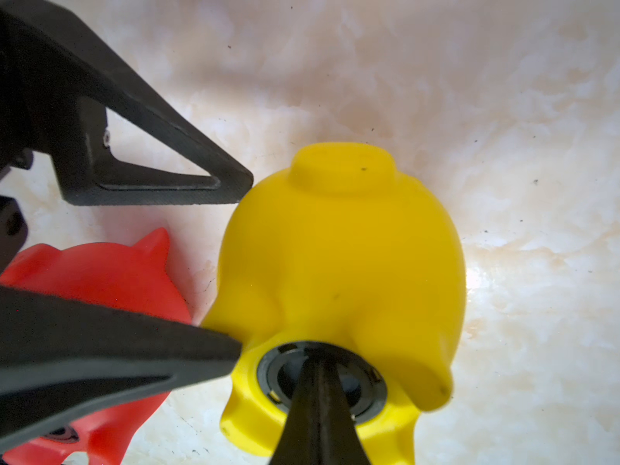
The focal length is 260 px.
Can you tell me whether the spot at pixel (x=47, y=189) or the spot at pixel (x=549, y=79) is closer to the camera?
Answer:
the spot at pixel (x=549, y=79)
Work out whether the spot at pixel (x=487, y=46) or the spot at pixel (x=386, y=257) is the more distant one.
Answer:
the spot at pixel (x=487, y=46)
What's the distance from my viewpoint to the spot at pixel (x=317, y=343)? A rough figure will do.
Answer:
~8 centimeters
So how far away from us is the spot at pixel (x=586, y=437) in this picture? A rough figure will do.
Answer:
~17 centimeters
What's the depth to the spot at pixel (x=40, y=55)? A rough figure will do.
Answer:
~8 centimeters
Checking: how far is the spot at pixel (x=386, y=257) from the spot at pixel (x=317, y=343)? A rough figure will do.
Answer:
~3 centimeters
